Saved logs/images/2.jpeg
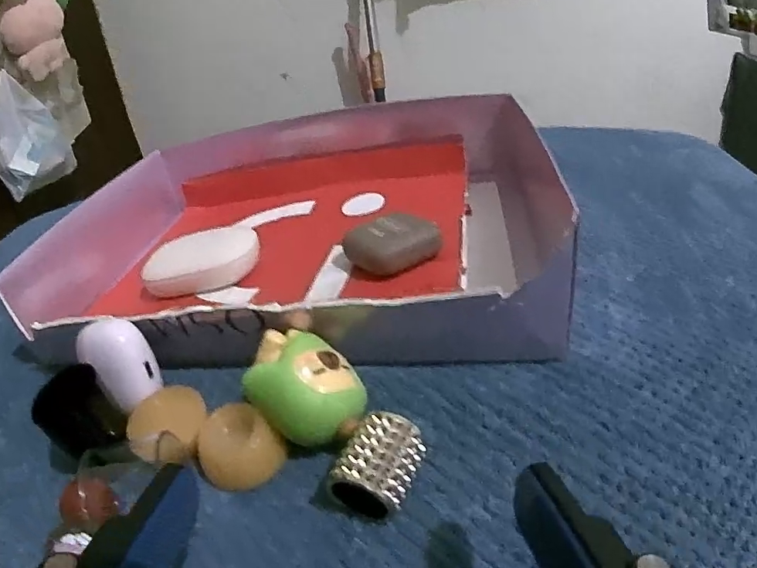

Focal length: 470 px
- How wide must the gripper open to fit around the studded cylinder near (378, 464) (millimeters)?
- 26 millimetres
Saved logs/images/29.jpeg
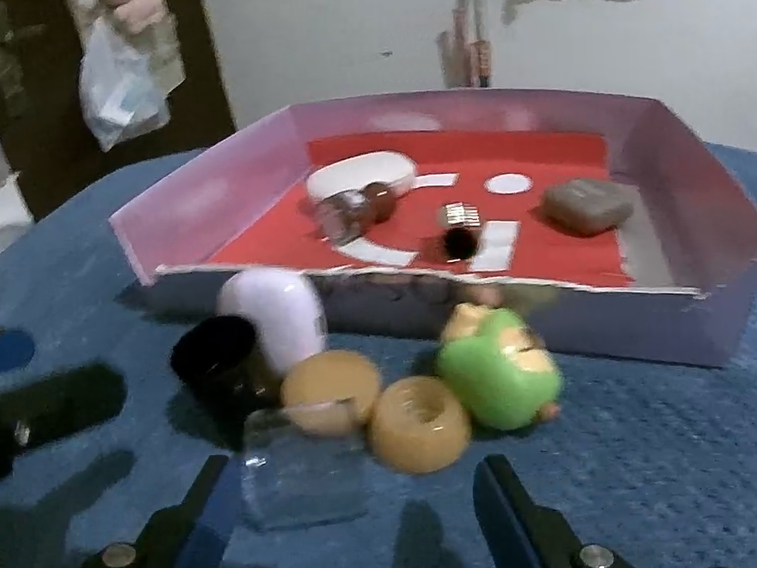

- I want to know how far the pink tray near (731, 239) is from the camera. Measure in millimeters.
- 155 millimetres
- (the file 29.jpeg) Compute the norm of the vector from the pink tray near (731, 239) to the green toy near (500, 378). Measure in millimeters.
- 131 millimetres
